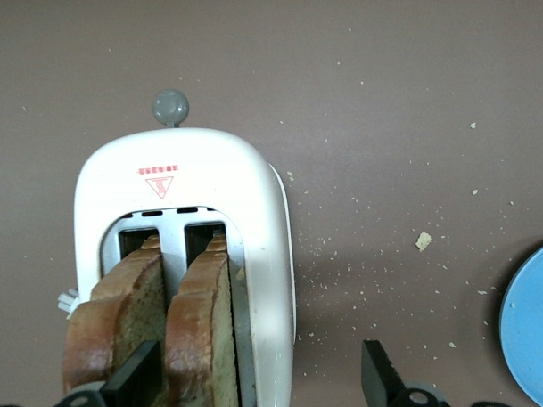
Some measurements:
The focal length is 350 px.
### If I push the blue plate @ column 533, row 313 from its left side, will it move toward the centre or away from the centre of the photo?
away from the centre

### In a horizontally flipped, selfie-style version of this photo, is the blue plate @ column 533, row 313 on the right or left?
left

